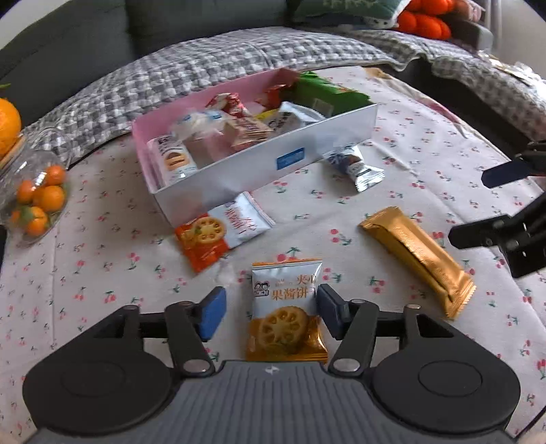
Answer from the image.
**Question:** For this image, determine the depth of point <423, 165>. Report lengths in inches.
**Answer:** 9.4 in

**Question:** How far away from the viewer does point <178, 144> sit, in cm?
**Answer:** 25.0 cm

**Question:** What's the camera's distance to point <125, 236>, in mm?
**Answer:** 224 mm

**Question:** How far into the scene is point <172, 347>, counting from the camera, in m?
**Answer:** 0.068 m

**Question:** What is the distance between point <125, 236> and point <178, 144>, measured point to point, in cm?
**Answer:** 11.1 cm

